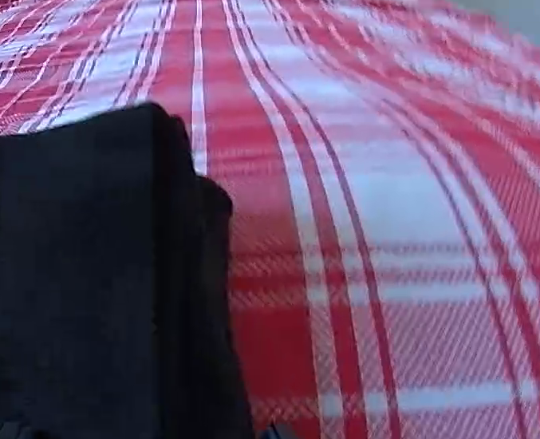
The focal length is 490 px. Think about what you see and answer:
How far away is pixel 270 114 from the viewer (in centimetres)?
25.9

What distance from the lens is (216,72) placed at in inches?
15.62

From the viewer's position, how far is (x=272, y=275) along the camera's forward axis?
0.16 m

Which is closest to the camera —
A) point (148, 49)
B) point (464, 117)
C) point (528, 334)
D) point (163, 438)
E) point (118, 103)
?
point (163, 438)

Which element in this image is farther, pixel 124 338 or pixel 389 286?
pixel 389 286

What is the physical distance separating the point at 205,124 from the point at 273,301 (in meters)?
0.13

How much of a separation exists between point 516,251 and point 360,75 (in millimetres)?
246

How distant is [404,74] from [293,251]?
310 millimetres

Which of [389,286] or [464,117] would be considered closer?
[389,286]

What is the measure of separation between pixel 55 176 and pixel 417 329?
12.1 centimetres

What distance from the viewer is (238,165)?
209 mm

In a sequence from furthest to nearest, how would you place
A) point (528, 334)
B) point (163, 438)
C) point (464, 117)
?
point (464, 117), point (528, 334), point (163, 438)

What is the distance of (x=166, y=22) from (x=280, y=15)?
155mm

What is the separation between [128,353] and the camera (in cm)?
10.6

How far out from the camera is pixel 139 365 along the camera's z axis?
0.343 feet

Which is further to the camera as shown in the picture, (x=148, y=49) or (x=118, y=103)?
(x=148, y=49)

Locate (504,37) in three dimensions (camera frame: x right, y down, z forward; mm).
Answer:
(396, -303, 702)

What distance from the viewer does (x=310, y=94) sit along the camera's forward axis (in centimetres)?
30.1

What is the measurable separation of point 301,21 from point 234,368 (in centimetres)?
58.8

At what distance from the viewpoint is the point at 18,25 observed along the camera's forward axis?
2.507ft

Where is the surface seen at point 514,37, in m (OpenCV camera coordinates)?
(0.426, -0.314, 0.717)

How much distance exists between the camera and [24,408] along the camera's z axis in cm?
9.9

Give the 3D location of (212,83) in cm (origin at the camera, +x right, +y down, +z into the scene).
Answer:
(-3.8, -10.0, 35.2)
